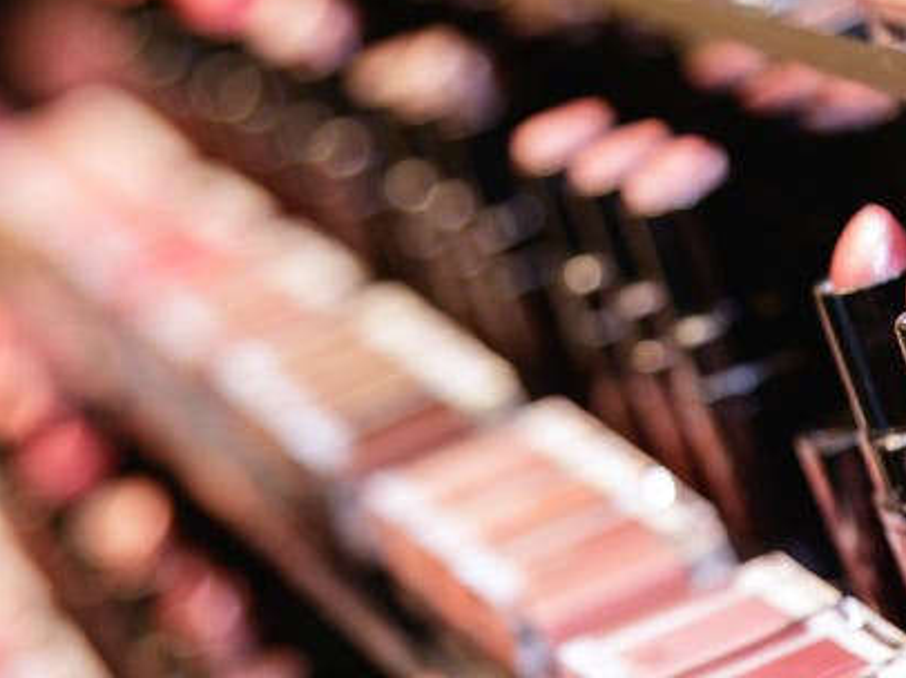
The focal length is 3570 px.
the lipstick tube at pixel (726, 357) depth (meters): 0.640
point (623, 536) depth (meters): 0.667
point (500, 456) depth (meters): 0.737
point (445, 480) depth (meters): 0.737
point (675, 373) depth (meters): 0.659
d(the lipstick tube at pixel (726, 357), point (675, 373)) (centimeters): 2.1
